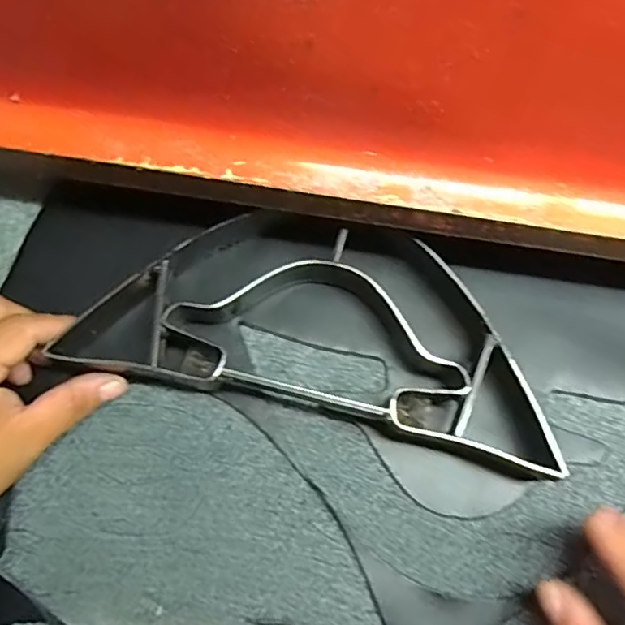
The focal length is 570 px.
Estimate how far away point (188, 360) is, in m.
0.30
